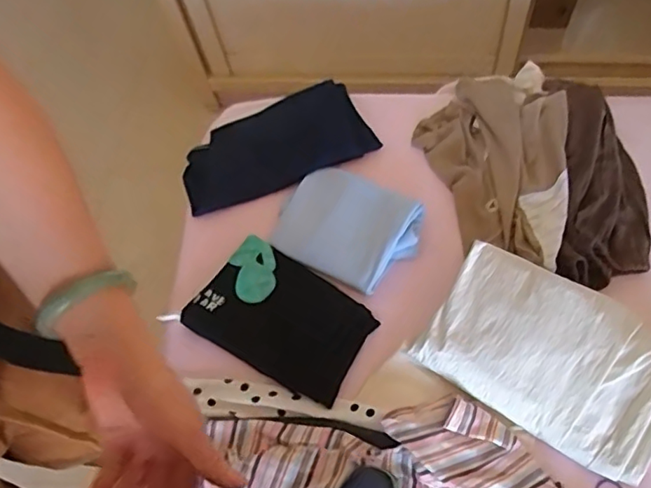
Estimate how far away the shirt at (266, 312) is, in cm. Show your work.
Opposite edges: (213, 277), (353, 364)
Real size ≈ 23.8 cm
Size in the image = sqrt((353 - 213)^2 + (364 - 277)^2) = 165 px
Focal length ≈ 560 px
Depth = focal length * real size / size in the image = 560 * 23.8 / 165 = 80.8 cm
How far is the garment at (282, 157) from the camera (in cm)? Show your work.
Opposite edges: (184, 186), (359, 113)
Real size ≈ 30.6 cm
Size in the image = sqrt((359 - 184)^2 + (186 - 113)^2) = 190 px
Depth = focal length * real size / size in the image = 560 * 30.6 / 190 = 90.2 cm
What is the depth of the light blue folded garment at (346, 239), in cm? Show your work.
Opposite edges: (288, 198), (412, 258)
Real size ≈ 20.8 cm
Size in the image = sqrt((412 - 288)^2 + (258 - 198)^2) = 138 px
Depth = focal length * real size / size in the image = 560 * 20.8 / 138 = 84.4 cm
